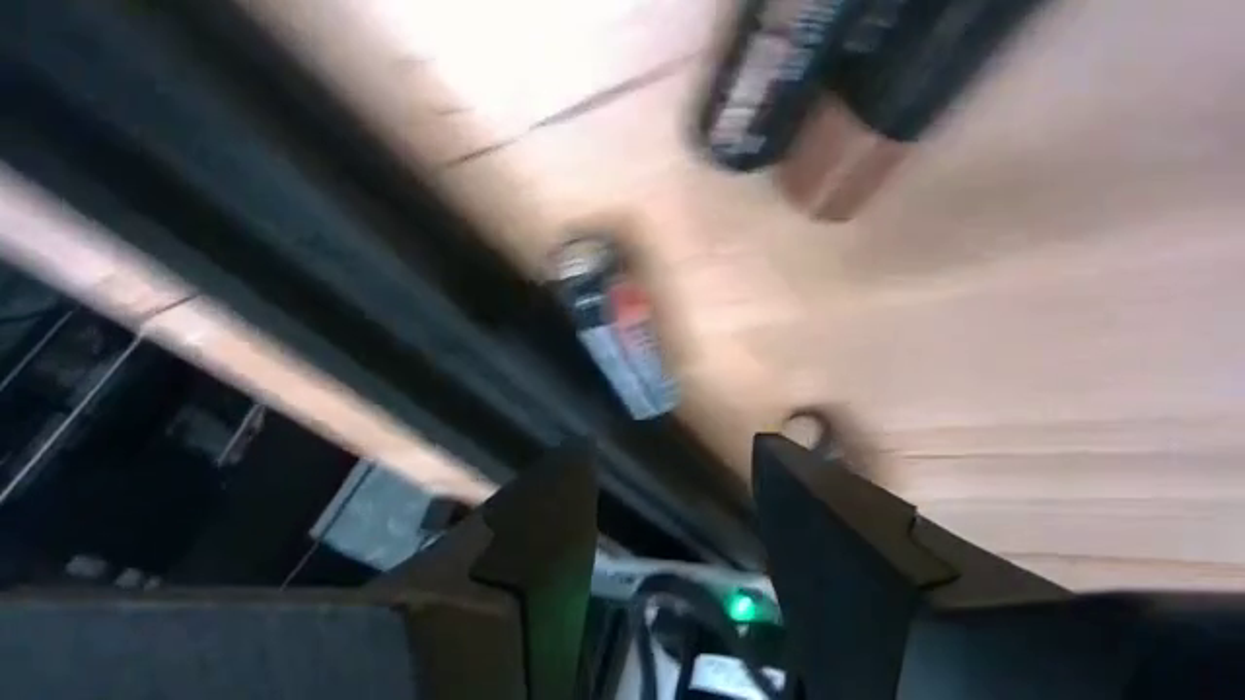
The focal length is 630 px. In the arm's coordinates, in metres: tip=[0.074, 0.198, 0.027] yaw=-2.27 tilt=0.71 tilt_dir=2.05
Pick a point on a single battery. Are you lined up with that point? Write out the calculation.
Single battery: pixel (611, 325)
Going straight down, the gripper lands at: (733, 305)
Offset right in the picture ~ -0.022 m
Offset up in the picture ~ 0.001 m
Picture right, in the arm's axes = (cos(yaw), sin(yaw)) = (cos(-2.27), sin(-2.27)) = (-0.644, -0.765)
Picture up, in the arm's axes = (-sin(yaw), cos(yaw)) = (0.765, -0.644)
Move = offset right * picture right + offset up * picture up = -0.022 * (-0.644, -0.765) + 0.001 * (0.765, -0.644) = (0.015, 0.016) m
New position = tip + move = (0.074, 0.198) + (0.015, 0.016) = (0.089, 0.214) m
Distance to move = sqrt(0.015**2 + 0.016**2) = 0.022 m
Lined up (within 0.02 m)? 0.022 >= 0.02, so no
